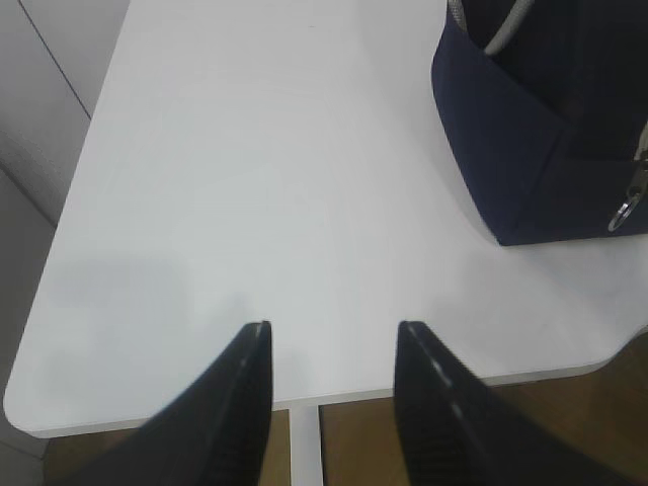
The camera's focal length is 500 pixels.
<question>So how much further back is pixel (643, 409) than pixel (293, 311), then?
A) 0.39 m
B) 0.80 m</question>
<answer>B) 0.80 m</answer>
<question>Which one's further back, pixel (492, 86) or pixel (141, 71)?
A) pixel (492, 86)
B) pixel (141, 71)</question>
<answer>B) pixel (141, 71)</answer>
<question>Compute the depth of pixel (474, 312) in camera coordinates.
A) 0.17 m
B) 0.09 m
C) 0.32 m
D) 0.60 m</question>
<answer>C) 0.32 m</answer>
